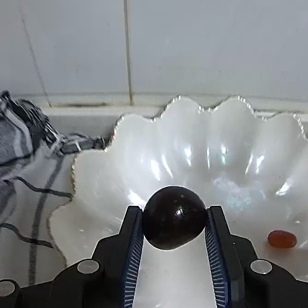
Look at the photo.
What does the dark plum at (174,218) measure across? (Unit: cm) Use a full sentence.
From the image, the width of the dark plum at (174,218) is estimated at 2.9 cm.

Give the depth of the dark plum at (174,218) relative to the camera. (Unit: cm) Use a full sentence.
Along the camera's viewing axis, the dark plum at (174,218) is 11.2 cm out.

The white scalloped bowl at (274,123) and the small red fruit at (281,238): distance? (Unit: cm) Use a full sentence.
From the white scalloped bowl at (274,123) to the small red fruit at (281,238) it is 12.4 cm.

